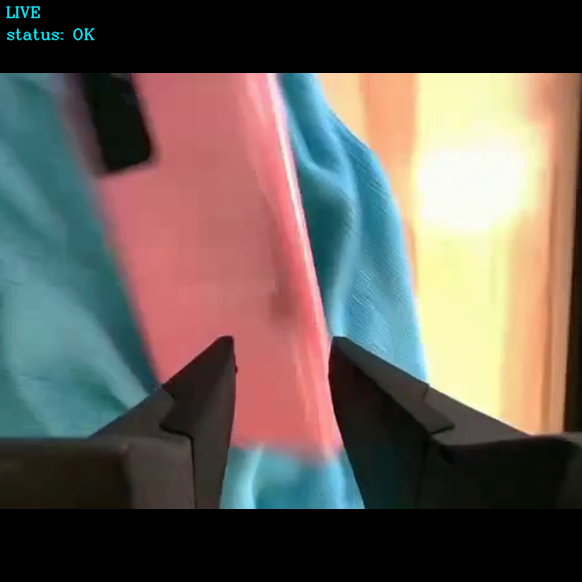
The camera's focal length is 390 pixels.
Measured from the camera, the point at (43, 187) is 13.3 centimeters away.
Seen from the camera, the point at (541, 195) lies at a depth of 22.9 centimeters.
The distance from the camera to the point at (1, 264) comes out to 13.0 centimeters.
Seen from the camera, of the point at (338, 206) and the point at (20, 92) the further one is the point at (338, 206).
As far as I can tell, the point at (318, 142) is 16.8 centimeters from the camera.
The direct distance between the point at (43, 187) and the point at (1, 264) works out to 3.1 centimeters.
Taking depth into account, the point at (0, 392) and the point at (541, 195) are 27.8 centimeters apart.
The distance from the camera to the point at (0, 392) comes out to 13.6 centimeters.
